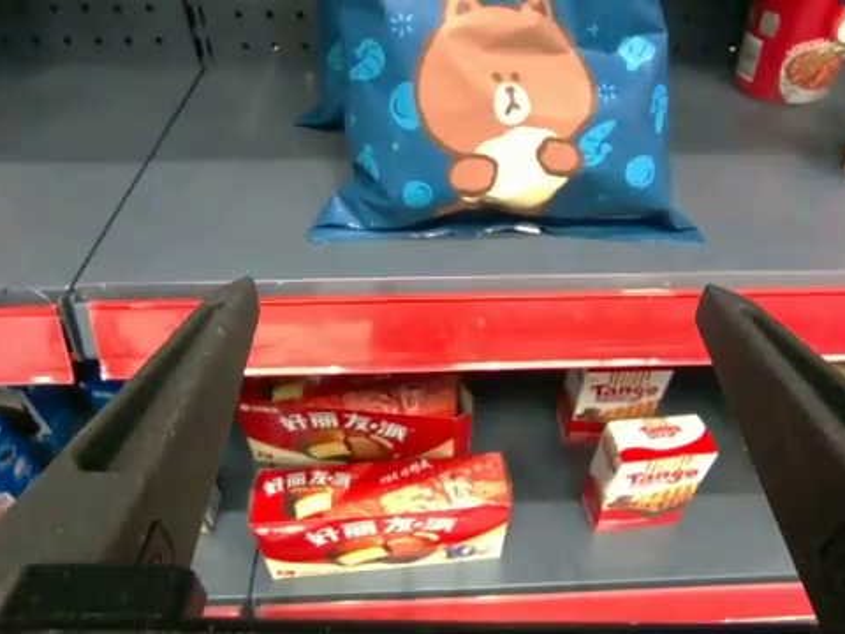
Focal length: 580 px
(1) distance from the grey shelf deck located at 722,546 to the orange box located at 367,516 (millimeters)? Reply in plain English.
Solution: Straight-line distance, the grey shelf deck located at 722,546 to the orange box located at 367,516: 393 millimeters.
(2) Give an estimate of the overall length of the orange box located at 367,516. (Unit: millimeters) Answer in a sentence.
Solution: In the real world, the longest dimension of the orange box located at 367,516 is about 244 millimeters.
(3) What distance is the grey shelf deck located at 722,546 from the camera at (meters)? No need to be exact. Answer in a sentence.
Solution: Along the camera's viewing axis, the grey shelf deck located at 722,546 is 0.63 meters out.
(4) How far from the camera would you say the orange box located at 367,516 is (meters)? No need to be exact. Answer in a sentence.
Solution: The orange box located at 367,516 sits 0.54 meters from the camera.
